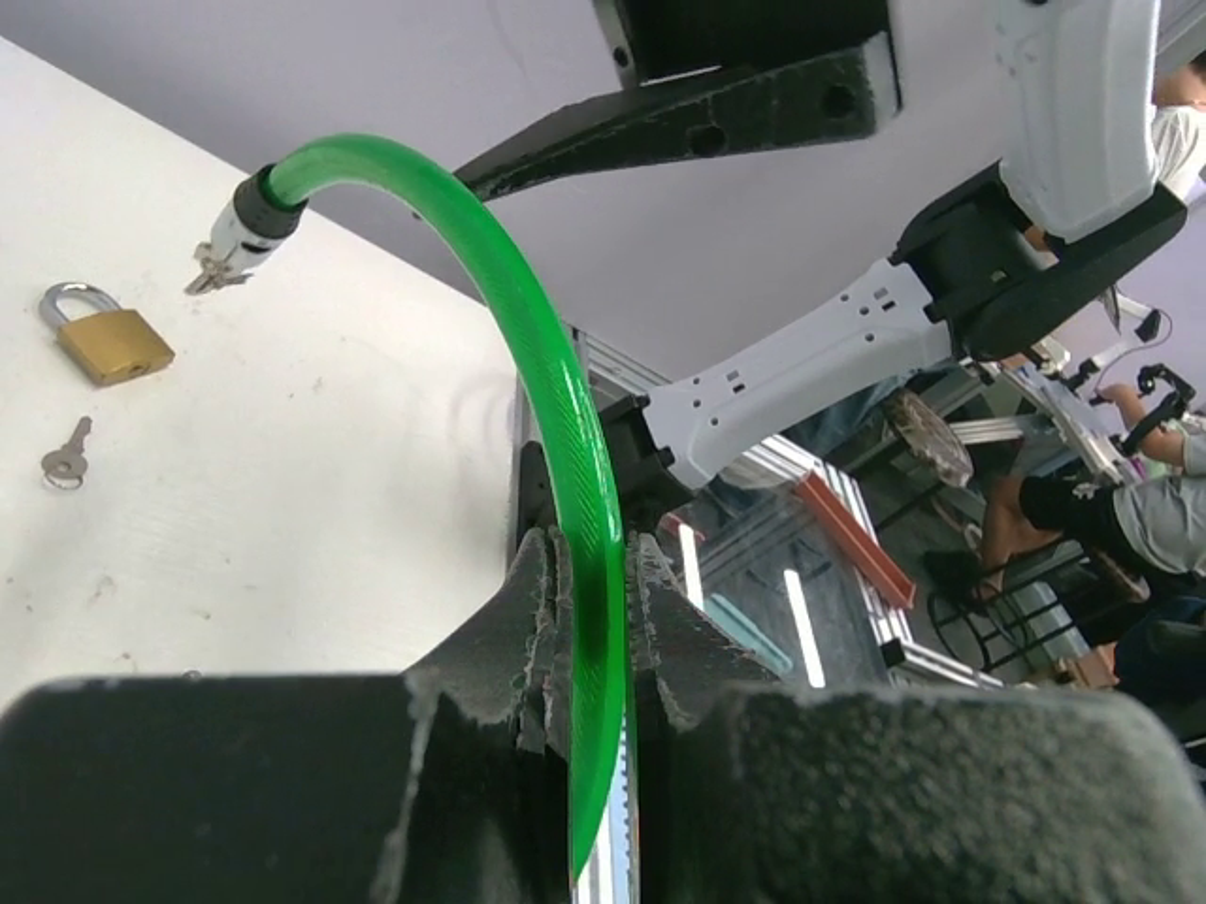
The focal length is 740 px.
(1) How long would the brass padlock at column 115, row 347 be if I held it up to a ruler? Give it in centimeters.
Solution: 7.5 cm.
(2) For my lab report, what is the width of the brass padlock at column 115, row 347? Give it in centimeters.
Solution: 4.4 cm.
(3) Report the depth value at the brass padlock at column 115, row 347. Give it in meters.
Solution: 0.439 m.
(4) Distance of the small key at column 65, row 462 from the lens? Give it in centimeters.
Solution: 39.4 cm.
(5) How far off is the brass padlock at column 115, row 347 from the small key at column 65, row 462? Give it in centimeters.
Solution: 8.2 cm.
